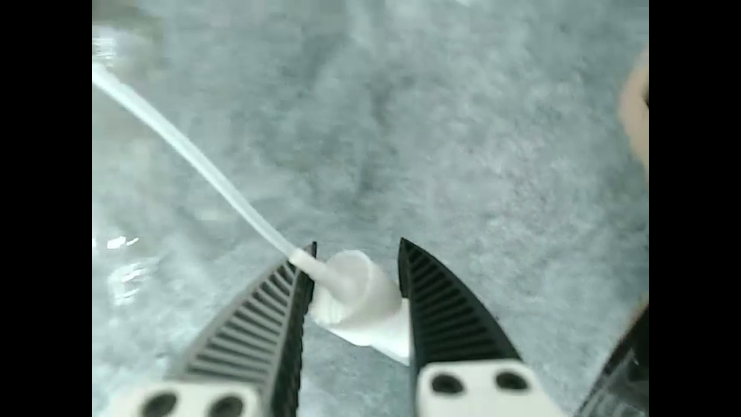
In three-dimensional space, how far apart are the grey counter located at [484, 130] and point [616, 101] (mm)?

Roughly 50 millimeters.

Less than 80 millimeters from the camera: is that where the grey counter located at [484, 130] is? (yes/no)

No.

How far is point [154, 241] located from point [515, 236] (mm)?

Roughly 166 millimeters.

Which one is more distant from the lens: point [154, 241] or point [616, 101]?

Point [154, 241].

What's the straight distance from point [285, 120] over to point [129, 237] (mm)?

Roughly 98 millimeters.

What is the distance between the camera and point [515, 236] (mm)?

Roughly 166 millimeters.

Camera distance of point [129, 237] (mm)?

Roughly 191 millimeters.

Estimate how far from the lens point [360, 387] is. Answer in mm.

Roughly 191 millimeters.

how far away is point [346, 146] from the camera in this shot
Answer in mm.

Roughly 166 millimeters.

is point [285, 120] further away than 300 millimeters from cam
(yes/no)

No.

